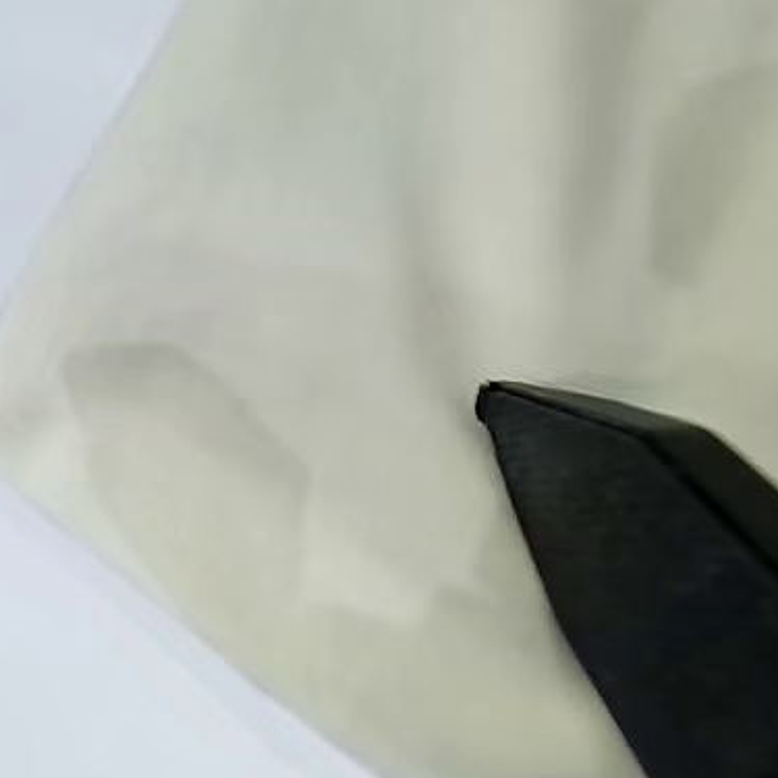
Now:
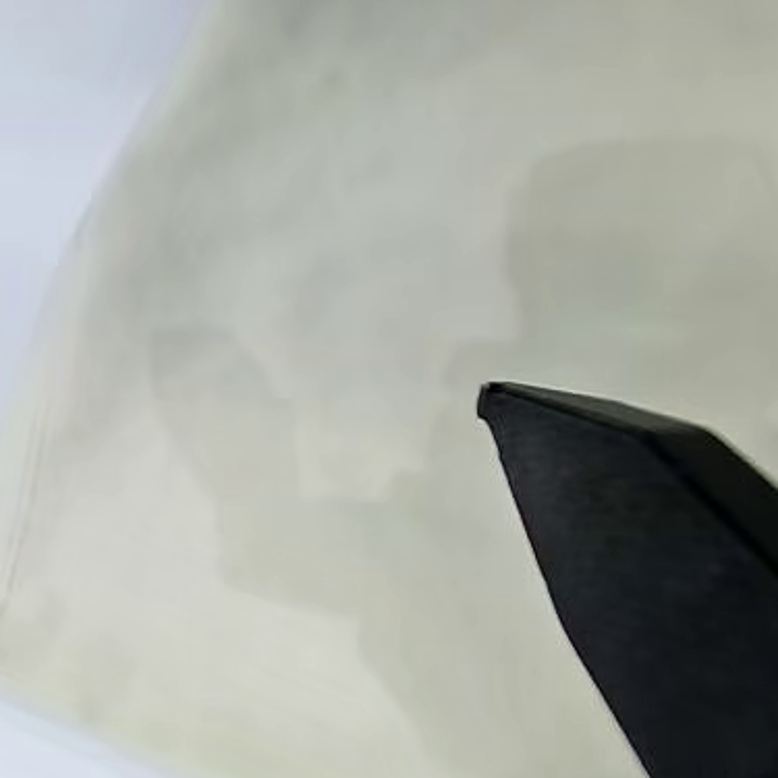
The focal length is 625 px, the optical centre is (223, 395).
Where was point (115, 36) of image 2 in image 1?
out of view
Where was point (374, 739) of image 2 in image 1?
out of view
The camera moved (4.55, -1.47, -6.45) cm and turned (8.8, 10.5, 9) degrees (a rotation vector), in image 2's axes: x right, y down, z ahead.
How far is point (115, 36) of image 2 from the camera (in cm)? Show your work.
In image 1: out of view, so can't triangulate
Estimated depth ≈ 22.2 cm
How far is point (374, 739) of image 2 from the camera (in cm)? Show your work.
In image 1: out of view, so can't triangulate
Estimated depth ≈ 14.3 cm
